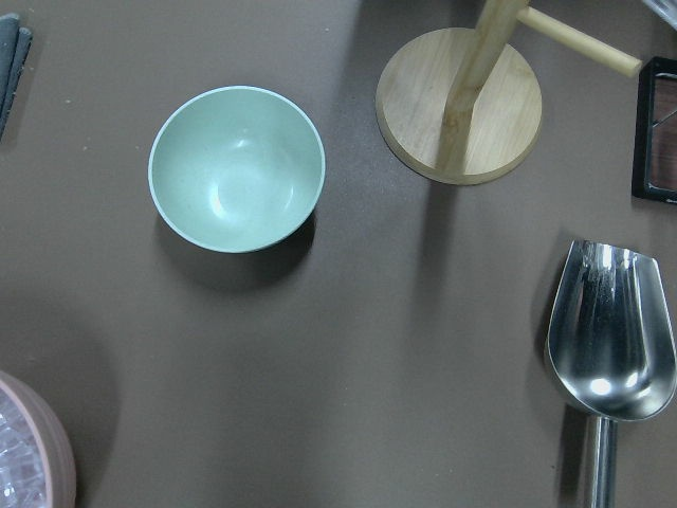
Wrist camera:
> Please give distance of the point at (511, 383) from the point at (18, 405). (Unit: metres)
0.346 metres
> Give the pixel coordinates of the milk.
I'd need a view that shows the milk, and this one doesn't.
